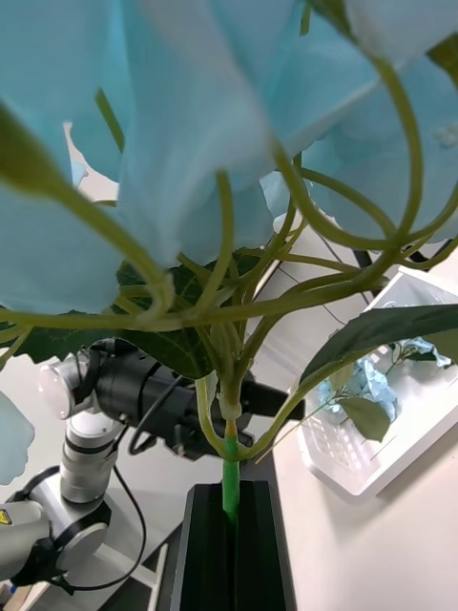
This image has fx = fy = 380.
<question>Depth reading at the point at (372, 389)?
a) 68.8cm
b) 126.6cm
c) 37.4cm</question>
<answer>a)</answer>
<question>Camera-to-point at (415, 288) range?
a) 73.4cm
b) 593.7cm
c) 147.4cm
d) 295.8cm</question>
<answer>a)</answer>
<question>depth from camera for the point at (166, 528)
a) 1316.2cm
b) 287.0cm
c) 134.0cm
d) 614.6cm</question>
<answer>b)</answer>
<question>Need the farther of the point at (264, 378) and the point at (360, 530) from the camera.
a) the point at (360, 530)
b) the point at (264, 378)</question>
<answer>b)</answer>
